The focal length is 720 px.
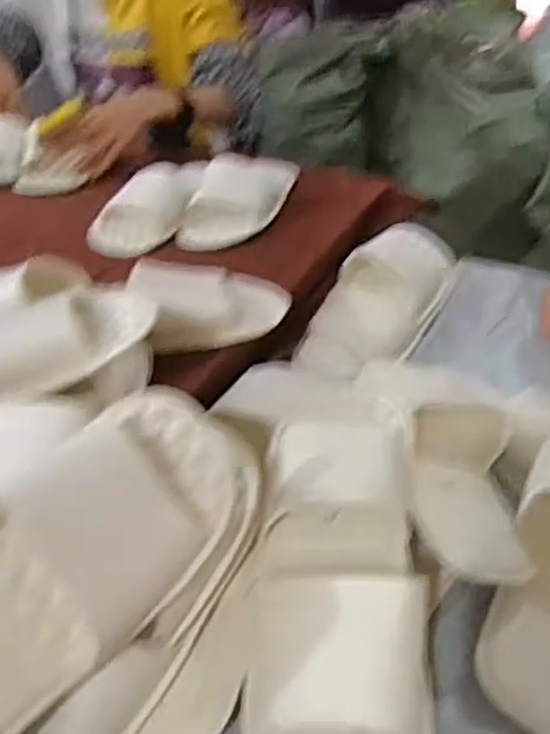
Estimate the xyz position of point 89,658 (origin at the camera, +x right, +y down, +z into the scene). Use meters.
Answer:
(-0.105, 0.165, 0.407)

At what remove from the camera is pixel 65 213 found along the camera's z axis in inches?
37.18

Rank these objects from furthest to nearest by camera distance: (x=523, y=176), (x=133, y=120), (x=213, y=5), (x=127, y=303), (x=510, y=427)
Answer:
(x=523, y=176) → (x=213, y=5) → (x=133, y=120) → (x=510, y=427) → (x=127, y=303)

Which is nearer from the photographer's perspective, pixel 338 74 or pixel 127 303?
pixel 127 303

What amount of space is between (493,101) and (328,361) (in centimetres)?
172.7

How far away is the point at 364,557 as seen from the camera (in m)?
0.484

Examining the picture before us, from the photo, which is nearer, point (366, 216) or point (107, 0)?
point (366, 216)

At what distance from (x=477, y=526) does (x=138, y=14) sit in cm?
103.0

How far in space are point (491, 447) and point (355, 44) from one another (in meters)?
2.117

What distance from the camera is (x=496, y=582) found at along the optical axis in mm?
508

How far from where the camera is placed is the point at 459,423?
621 millimetres

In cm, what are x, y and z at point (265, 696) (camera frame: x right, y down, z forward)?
(-0.6, 19.6, 42.7)

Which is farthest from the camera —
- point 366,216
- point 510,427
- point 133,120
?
point 133,120

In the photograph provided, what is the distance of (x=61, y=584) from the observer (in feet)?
1.332

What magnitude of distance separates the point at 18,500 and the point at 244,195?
51.6cm

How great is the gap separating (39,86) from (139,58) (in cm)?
22.4

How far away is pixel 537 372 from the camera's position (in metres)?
0.774

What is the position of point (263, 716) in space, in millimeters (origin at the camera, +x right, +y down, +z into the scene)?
(-7, 207, 423)

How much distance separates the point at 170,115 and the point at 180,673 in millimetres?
857

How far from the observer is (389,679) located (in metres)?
0.416

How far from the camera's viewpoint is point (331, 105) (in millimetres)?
2389

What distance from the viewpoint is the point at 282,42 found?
2333mm

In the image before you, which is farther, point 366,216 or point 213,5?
point 213,5
